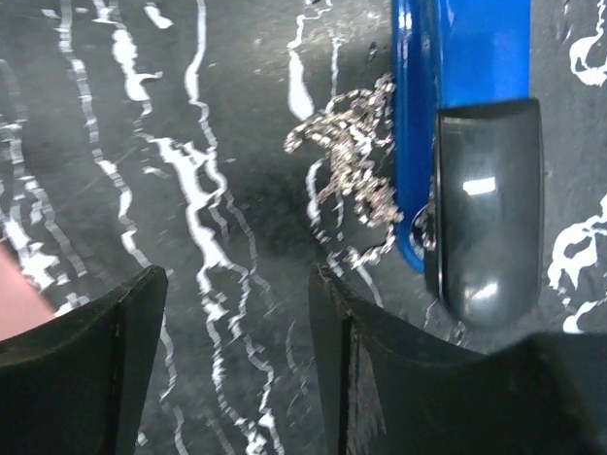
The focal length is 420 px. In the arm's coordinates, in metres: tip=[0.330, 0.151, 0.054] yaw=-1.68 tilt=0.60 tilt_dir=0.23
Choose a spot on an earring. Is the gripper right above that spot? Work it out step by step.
Earring: pixel (349, 158)
Where the gripper would land: (258, 235)
Offset right in the image ≈ 0.037 m
Offset up in the image ≈ 0.035 m
Image right, in the arm's axes = (cos(yaw), sin(yaw)) = (cos(-1.68), sin(-1.68)) = (-0.109, -0.994)
Image up, in the arm's axes = (-sin(yaw), cos(yaw)) = (0.994, -0.109)
Move = offset right × image right + offset up × image up = 0.037 × (-0.109, -0.994) + 0.035 × (0.994, -0.109) = (0.031, -0.041) m
Target = tip + move = (0.330, 0.151) + (0.031, -0.041) = (0.361, 0.110) m
Distance to move = √(0.031² + (-0.041)²) = 0.051 m
Lined up (within 0.02 m)? 0.051 ≥ 0.02, so no
